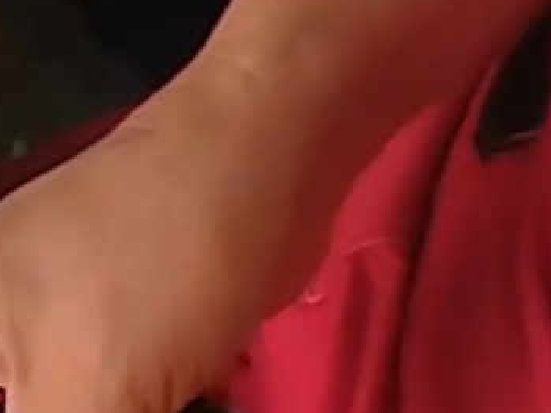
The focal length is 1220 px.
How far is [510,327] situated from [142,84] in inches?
20.21

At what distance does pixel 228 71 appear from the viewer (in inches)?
9.96

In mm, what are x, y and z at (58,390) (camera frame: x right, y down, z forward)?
(-40, 34, 229)

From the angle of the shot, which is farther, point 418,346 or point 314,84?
point 418,346

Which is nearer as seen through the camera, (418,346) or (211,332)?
(211,332)

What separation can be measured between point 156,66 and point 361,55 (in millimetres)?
547

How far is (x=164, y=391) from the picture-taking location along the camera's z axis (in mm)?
230

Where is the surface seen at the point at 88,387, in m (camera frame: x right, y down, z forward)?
(-0.034, 0.033, 0.227)

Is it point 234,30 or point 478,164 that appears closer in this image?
point 234,30

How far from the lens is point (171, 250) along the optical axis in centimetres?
23.3

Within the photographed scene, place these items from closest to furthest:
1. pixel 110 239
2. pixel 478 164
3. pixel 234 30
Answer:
pixel 110 239 < pixel 234 30 < pixel 478 164

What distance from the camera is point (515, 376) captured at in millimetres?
313

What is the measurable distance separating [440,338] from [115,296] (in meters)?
0.143

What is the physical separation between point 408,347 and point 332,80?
0.132m

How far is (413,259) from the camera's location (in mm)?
368

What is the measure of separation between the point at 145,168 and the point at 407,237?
146 mm

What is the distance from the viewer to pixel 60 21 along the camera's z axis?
0.757 meters

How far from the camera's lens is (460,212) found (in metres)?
0.353

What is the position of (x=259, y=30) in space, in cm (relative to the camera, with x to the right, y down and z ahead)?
(-0.3, -3.7, 25.8)

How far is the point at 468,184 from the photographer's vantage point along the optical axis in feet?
1.165

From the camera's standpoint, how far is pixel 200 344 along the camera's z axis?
0.766 feet

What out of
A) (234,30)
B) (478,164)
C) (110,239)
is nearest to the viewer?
(110,239)

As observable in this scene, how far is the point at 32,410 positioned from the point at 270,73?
3.22 inches
